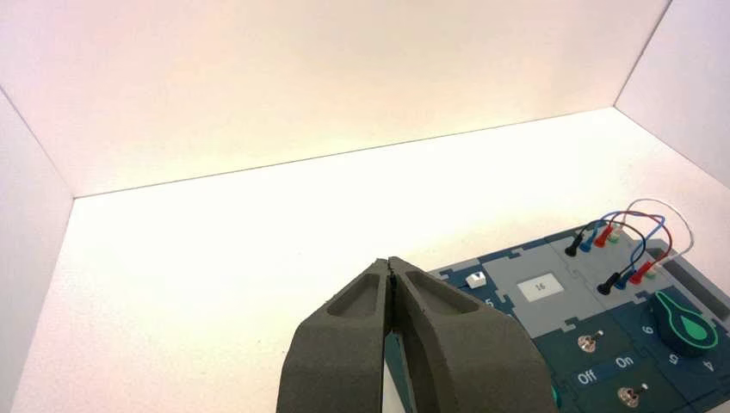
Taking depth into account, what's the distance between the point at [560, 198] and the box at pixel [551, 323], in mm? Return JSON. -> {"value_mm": 321}
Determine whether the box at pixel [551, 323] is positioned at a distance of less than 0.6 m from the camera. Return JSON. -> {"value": true}
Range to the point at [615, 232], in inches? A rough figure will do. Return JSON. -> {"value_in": 19}
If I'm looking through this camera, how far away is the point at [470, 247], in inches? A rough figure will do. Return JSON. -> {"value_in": 22}
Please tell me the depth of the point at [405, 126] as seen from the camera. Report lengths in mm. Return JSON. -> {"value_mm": 720}
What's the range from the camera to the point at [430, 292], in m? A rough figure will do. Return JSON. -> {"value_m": 0.10}
